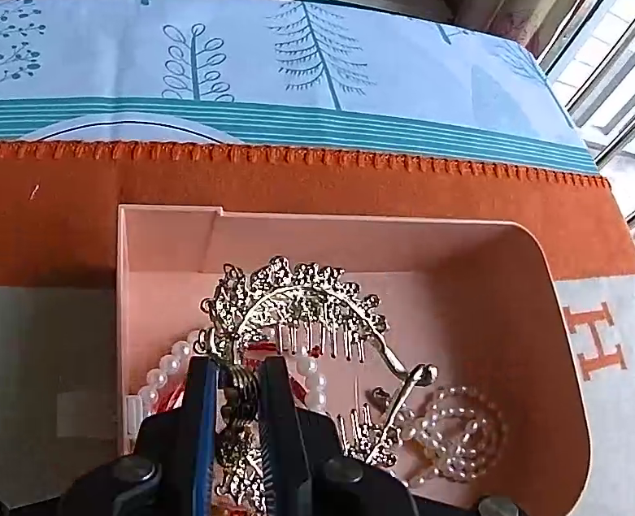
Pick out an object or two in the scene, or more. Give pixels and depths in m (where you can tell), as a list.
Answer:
- pearl necklace (461, 428)
- pink tray (559, 349): 0.194 m
- gold hair comb (296, 303): 0.140 m
- pearl bracelet (168, 366)

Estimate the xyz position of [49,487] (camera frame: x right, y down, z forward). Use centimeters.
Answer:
(-9.3, 8.5, 14.8)

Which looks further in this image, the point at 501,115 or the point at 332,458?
the point at 501,115

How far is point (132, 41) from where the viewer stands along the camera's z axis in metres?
0.26

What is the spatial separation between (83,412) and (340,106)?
214 mm

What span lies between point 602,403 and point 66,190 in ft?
0.99

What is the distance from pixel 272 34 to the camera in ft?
0.97

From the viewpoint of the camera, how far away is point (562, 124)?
35.4 centimetres

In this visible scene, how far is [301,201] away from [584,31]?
2.732 feet

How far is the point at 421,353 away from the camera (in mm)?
219

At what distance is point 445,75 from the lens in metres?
0.33

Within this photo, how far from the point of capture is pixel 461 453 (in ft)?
0.65

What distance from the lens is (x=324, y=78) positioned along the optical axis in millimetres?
288

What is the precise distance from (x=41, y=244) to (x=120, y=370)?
9.2 cm

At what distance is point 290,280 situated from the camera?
14.0 centimetres

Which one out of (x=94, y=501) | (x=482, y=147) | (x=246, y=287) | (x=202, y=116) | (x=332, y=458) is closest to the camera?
(x=94, y=501)

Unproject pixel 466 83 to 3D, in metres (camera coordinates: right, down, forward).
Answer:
(0.111, -0.123, 0.334)

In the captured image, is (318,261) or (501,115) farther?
(501,115)
